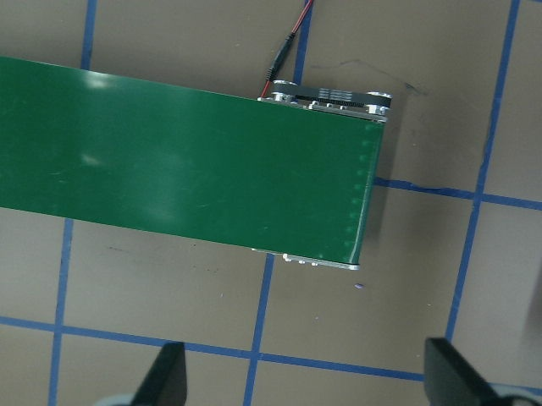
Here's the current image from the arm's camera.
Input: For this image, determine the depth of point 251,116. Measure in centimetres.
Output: roughly 39.1 centimetres
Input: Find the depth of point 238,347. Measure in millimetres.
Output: roughly 491 millimetres
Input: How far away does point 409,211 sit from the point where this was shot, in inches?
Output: roughly 18.7 inches
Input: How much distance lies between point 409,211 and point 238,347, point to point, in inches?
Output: roughly 10.7 inches
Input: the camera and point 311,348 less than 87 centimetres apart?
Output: yes
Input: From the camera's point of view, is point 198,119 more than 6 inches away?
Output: yes
